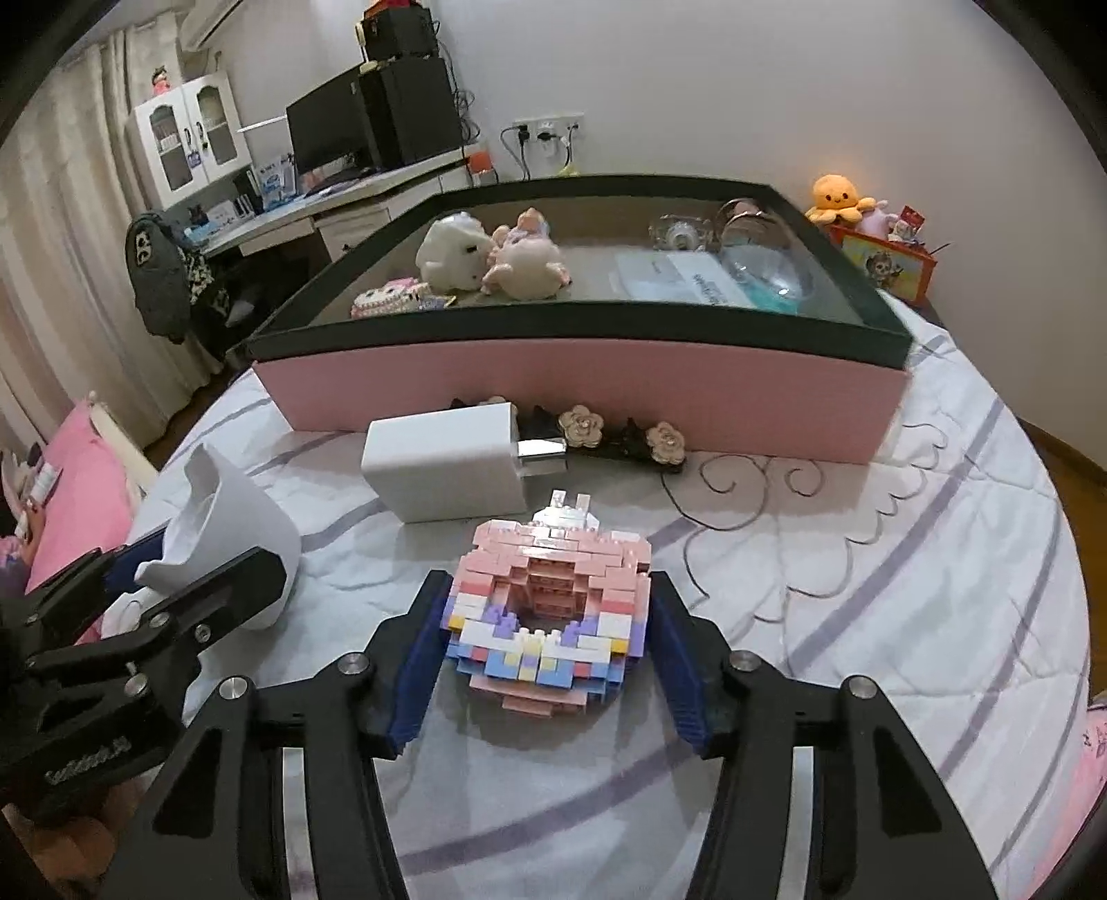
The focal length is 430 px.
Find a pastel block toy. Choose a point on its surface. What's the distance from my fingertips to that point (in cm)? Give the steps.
Where the fingertips would meet: pixel (548, 592), depth ~ 12.9 cm
Pastel block toy: pixel (547, 607), depth ~ 11.1 cm
Forward = object depth - fingertip depth = 11.1 - 12.9 = -1.8 cm
Right of the fingertips ~ 0.0 cm
Down from the fingertips ~ -0.1 cm
Total distance = sqrt(forward**2 + right**2 + down**2) = sqrt((-1.8)**2 + 0.0**2 + (-0.1)**2) = 1.8 cm
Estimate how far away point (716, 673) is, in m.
0.07
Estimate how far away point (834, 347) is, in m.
0.11
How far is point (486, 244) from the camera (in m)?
0.24
